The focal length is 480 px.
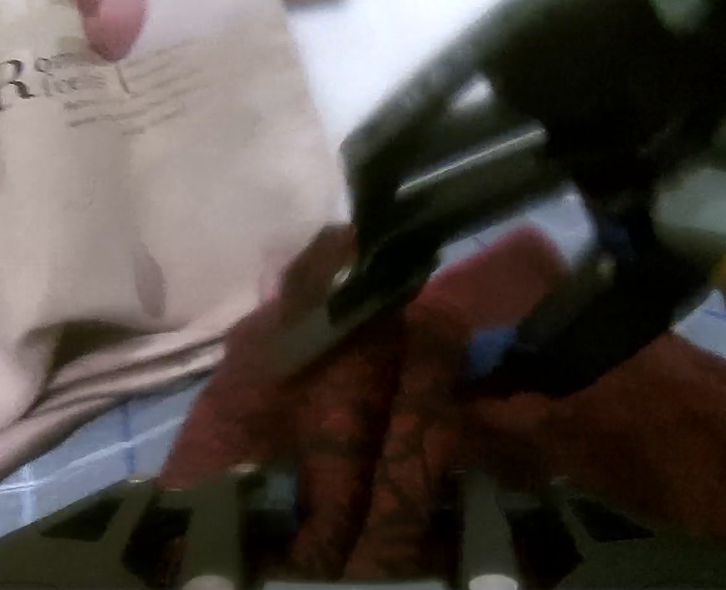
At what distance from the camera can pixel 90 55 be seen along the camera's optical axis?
0.334 metres

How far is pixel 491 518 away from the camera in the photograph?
7.6cm

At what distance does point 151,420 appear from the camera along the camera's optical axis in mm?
377

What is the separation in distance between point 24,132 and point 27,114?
0.56 inches

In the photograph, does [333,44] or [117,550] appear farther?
[333,44]

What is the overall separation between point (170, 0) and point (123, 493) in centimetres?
46.7

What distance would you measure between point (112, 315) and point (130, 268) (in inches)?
1.81

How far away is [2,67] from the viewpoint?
263 mm

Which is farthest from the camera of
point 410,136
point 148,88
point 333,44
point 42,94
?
point 333,44

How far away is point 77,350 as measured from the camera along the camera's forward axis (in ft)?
1.259

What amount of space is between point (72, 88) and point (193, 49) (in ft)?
0.448

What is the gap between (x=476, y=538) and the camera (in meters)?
0.070

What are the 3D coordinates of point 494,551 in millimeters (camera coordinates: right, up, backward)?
(21, -40, -66)

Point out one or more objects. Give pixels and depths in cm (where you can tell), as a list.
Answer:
- small dark red garment (648, 437)
- blue checked bedsheet (54, 475): 32.2 cm

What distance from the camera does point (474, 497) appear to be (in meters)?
0.083

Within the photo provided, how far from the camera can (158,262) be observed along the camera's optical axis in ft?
1.429

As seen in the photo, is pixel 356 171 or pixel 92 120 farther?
pixel 92 120

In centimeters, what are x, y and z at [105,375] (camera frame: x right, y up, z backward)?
(-23.8, -7.1, -39.7)
